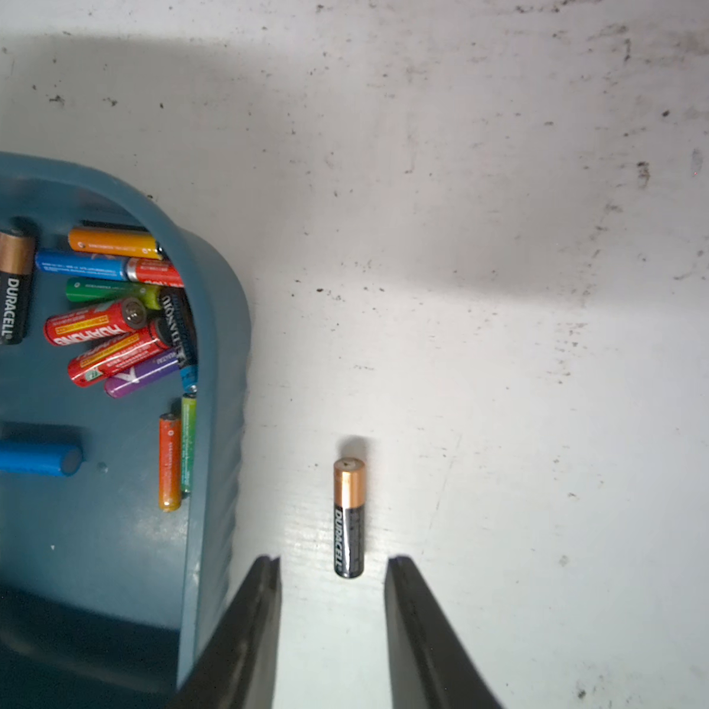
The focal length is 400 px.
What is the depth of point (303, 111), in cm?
16.0
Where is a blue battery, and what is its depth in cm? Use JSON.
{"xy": [44, 459], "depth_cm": 18.6}
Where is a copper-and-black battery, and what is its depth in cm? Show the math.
Pixel: (9, 303)
Edges: (3, 344), (17, 231)
Span in the image = sqrt((17 - 3)**2 + (344 - 231)**2) = 114 px
True span ~ 4.9 cm
Distance from the camera = focal length * true span / span in the image = 400 * 4.9 / 114 = 17.2 cm
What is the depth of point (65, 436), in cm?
19.7
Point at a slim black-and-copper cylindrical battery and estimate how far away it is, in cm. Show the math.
Pixel: (347, 468)
Edges: (348, 578), (350, 457)
Span in the image = sqrt((350 - 348)**2 + (578 - 457)**2) = 121 px
True span ~ 5.0 cm
Distance from the camera = focal length * true span / span in the image = 400 * 5.0 / 121 = 16.5 cm
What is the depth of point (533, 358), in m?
0.16
